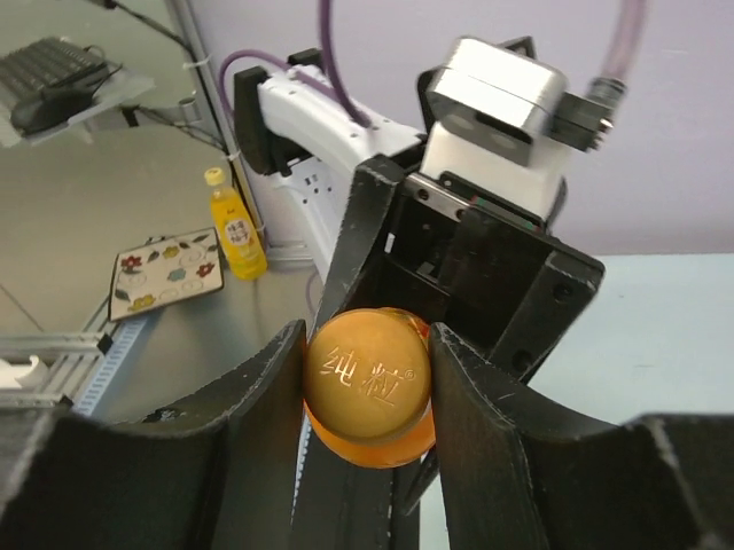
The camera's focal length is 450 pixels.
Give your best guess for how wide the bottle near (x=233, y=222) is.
Measured across, the bottle near (x=233, y=222) comes to 5.9 centimetres.

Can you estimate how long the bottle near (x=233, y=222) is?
A ruler laid along the bottle near (x=233, y=222) would read about 21.9 centimetres.

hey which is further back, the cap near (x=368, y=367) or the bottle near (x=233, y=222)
Checking the cap near (x=368, y=367) against the bottle near (x=233, y=222), the farther from the camera turns out to be the bottle.

